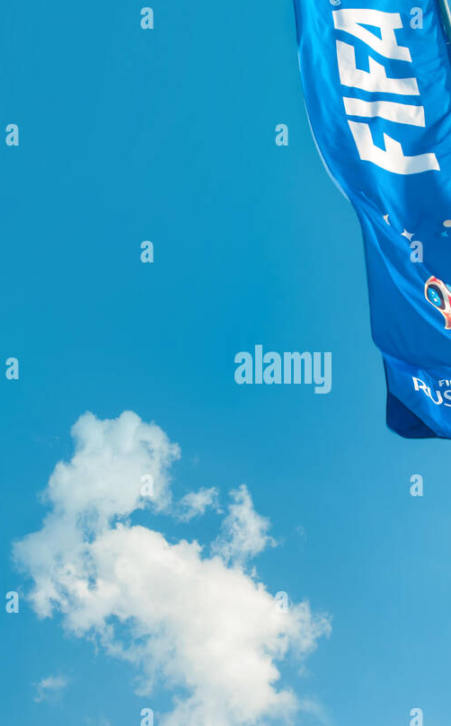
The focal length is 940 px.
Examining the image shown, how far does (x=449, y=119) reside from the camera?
1264 cm

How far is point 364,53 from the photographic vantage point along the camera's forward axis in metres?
13.1

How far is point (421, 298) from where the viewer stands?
35.6 feet

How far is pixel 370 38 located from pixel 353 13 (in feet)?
1.51

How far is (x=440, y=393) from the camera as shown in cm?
1021

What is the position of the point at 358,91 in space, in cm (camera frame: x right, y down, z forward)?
(180, -366, 1279)

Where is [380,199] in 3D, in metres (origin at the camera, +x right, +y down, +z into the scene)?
(1.92, -2.03, 11.64)

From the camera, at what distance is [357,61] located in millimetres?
13044

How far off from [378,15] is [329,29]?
30.9 inches

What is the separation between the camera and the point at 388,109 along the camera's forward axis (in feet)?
41.5

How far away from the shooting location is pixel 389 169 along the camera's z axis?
1201 cm

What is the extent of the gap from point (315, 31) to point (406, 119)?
194 centimetres

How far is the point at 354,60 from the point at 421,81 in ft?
3.20

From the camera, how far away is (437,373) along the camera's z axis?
10.4m

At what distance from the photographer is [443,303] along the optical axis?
10.8 meters

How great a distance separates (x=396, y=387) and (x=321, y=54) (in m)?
5.45

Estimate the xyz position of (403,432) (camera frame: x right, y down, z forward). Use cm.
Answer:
(192, 75, 1000)

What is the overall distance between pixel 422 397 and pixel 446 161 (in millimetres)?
3693
